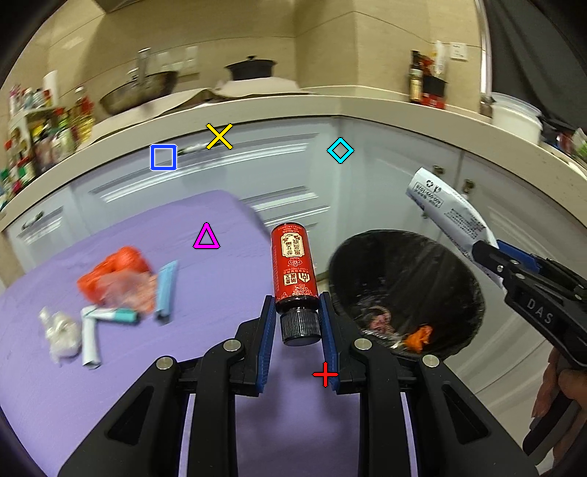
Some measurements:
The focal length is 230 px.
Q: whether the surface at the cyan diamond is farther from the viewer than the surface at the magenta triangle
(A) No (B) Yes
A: B
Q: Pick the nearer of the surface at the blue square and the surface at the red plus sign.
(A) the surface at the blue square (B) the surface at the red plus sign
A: B
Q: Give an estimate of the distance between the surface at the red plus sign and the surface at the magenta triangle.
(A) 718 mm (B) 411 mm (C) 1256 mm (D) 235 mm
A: D
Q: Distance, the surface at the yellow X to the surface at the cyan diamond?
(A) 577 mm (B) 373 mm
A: B
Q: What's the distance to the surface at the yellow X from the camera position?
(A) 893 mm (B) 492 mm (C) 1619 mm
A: B
